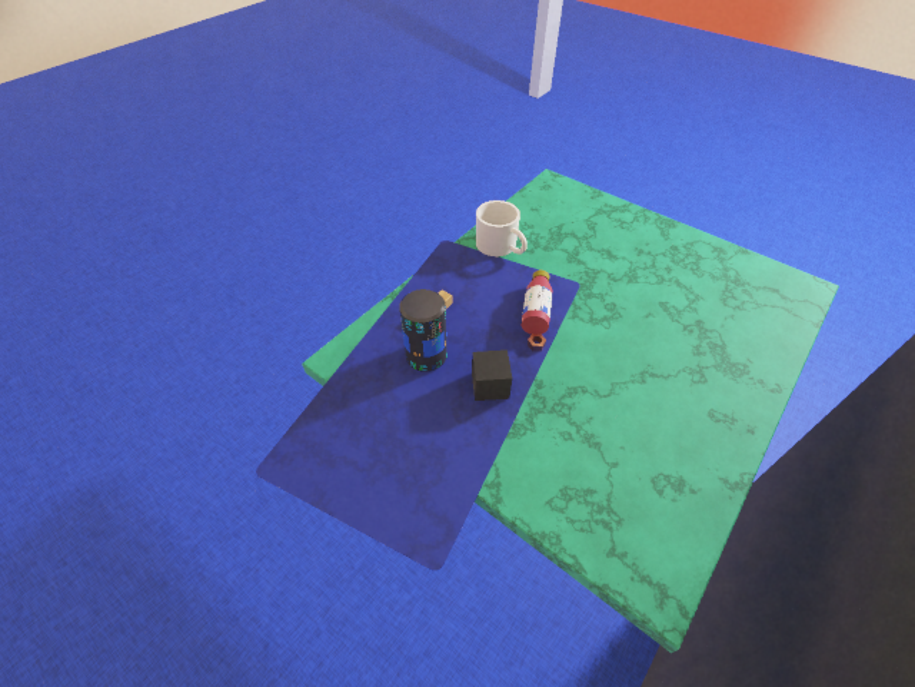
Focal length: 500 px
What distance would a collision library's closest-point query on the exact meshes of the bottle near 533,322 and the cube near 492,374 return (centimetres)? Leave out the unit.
8
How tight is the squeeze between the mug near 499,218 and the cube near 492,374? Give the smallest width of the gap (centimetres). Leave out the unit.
25
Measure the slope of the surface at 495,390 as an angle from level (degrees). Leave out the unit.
90
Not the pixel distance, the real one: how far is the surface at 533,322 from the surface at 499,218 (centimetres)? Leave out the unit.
27
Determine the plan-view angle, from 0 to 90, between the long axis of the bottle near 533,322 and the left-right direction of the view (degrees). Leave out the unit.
79
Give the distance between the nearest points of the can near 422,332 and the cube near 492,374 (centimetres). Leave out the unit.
5
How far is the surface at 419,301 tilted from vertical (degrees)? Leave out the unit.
90
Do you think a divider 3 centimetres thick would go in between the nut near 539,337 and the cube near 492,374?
Yes.
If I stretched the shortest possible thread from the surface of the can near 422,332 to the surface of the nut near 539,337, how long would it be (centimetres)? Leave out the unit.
13
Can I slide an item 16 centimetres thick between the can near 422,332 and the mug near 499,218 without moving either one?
Yes.
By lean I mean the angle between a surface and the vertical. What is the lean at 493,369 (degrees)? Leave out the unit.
90
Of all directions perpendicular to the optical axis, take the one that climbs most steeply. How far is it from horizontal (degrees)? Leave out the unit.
40
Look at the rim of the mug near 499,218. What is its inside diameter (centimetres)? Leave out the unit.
7
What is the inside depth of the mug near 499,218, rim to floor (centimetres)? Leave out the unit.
7
